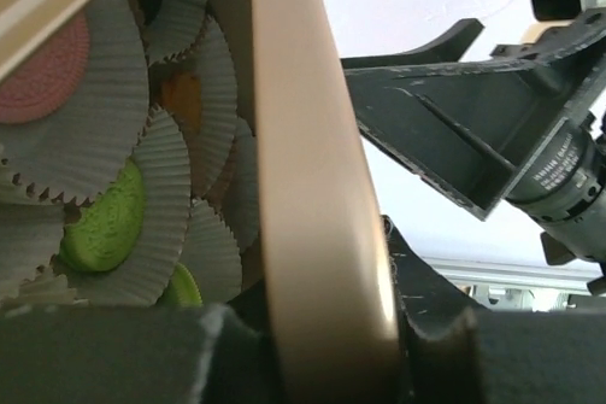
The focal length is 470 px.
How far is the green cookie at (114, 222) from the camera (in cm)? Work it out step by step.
True span ≈ 4.1 cm
Edges: (71, 267), (144, 191)
Apparent span = √((144 - 71)² + (267 - 191)²) = 105 px
Distance = focal length × true span / apparent span = 470 × 4.1 / 105 = 18.4 cm
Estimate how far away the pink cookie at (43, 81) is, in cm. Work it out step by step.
True span ≈ 3.7 cm
Edges: (0, 122), (89, 39)
Apparent span = √((89 - 0)² + (122 - 39)²) = 122 px
Distance = focal length × true span / apparent span = 470 × 3.7 / 122 = 14.3 cm
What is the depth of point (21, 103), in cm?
13.0
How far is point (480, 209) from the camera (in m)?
0.190
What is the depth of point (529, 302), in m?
0.797
